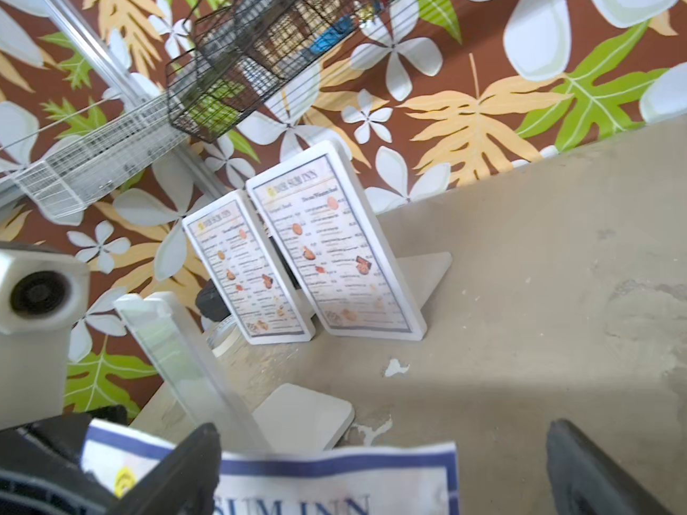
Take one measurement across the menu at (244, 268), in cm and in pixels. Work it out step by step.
Actual size ≈ 20.5 cm
Edge pixels: (209, 205), (282, 335)
Size in the image = sqrt((282 - 209)^2 + (335 - 205)^2) = 149 px
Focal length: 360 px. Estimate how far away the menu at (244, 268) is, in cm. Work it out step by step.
Depth = focal length * actual size / size in the image = 360 * 20.5 / 149 = 49.5 cm
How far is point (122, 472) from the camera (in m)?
0.123
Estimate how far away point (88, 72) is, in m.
0.749
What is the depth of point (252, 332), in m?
0.583
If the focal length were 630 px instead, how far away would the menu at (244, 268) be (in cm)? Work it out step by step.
Depth = focal length * actual size / size in the image = 630 * 20.5 / 149 = 86.7 cm
